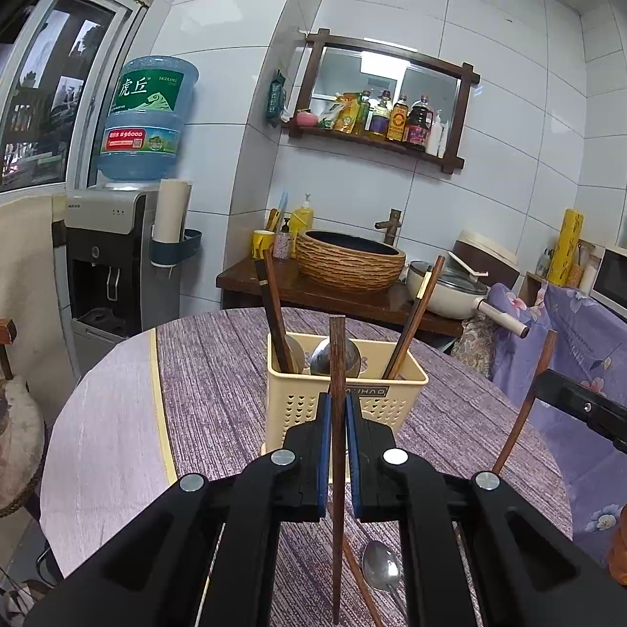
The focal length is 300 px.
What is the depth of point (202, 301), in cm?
94.9
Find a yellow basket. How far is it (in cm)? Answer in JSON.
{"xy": [299, 401], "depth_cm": 23.3}
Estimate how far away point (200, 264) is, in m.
0.896
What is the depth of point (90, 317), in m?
0.713
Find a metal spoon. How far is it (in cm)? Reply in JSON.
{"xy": [381, 569], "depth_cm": 19.9}
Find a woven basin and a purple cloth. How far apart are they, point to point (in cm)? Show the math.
Woven basin: pixel (352, 261), depth ≈ 84.8 cm
Purple cloth: pixel (222, 386), depth ≈ 40.4 cm
Gap in the image plane ≈ 34.7 cm
Depth gap = 84.8 - 40.4 = 44.4 cm
Total distance = √(gap in the image plane² + depth gap²) = √(34.7² + 44.4²) = 56.4 cm
